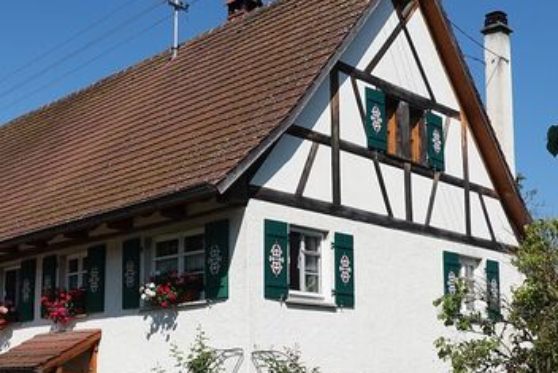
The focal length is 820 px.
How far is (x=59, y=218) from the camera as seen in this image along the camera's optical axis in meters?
14.5

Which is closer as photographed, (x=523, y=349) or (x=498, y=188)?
(x=523, y=349)

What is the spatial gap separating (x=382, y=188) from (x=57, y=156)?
764 centimetres

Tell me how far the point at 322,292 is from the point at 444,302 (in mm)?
3330

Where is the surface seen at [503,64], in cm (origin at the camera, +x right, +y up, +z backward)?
(526, 283, -1986)

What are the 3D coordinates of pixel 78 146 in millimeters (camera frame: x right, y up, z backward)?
(-4345, 847, -17794)

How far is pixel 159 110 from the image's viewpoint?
1637 centimetres

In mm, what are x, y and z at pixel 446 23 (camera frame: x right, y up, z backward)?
(3159, 3063, -16061)

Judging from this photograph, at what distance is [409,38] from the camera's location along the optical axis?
626 inches

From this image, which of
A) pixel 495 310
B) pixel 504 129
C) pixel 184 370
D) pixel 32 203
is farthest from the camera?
pixel 504 129

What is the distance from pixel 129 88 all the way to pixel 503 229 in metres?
9.05

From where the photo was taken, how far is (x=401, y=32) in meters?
15.7

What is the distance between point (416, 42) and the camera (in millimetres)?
16078

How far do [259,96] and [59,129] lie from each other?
8354mm

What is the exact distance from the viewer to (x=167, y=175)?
1310 centimetres

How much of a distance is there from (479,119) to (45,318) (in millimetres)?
9463

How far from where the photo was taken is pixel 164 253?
13693 mm

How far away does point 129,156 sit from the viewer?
1508 cm

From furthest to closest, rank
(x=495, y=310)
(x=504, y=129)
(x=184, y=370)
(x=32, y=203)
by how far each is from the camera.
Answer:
(x=504, y=129) > (x=32, y=203) > (x=184, y=370) > (x=495, y=310)

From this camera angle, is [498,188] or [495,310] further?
[498,188]

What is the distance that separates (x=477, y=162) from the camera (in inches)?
676

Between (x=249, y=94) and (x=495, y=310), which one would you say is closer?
(x=495, y=310)

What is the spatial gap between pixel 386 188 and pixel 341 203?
1295 mm
